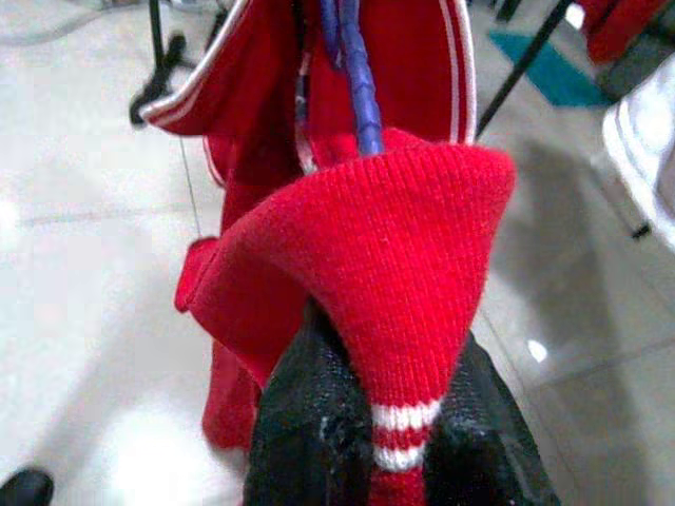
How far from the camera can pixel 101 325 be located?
0.745 metres

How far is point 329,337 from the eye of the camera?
64 mm

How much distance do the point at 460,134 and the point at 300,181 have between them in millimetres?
90

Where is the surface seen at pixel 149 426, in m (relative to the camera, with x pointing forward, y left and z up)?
(0.674, 0.295, -0.280)

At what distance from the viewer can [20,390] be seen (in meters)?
0.661

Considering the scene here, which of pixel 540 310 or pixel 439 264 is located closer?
pixel 439 264

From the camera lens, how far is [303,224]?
6.0cm

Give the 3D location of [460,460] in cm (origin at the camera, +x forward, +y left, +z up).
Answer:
(5.6, -1.6, -2.8)

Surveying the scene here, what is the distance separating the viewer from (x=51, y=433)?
0.639 m

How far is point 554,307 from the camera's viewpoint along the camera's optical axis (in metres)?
1.021

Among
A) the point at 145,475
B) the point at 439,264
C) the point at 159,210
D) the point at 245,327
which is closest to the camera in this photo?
the point at 439,264

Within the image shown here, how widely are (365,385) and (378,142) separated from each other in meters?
0.045

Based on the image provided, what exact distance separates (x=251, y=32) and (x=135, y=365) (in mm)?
716

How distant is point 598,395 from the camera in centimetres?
90.9

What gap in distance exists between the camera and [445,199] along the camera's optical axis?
56 mm

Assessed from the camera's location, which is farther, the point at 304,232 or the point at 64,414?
the point at 64,414

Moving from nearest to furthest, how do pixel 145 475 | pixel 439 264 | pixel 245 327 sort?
pixel 439 264, pixel 245 327, pixel 145 475

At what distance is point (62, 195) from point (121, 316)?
0.312 metres

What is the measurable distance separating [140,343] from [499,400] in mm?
785

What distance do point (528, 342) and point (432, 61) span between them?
948 millimetres

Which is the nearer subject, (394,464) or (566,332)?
(394,464)

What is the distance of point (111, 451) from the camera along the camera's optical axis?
2.111ft

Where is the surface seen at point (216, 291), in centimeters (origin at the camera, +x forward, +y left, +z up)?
(10.6, 3.0, -1.1)
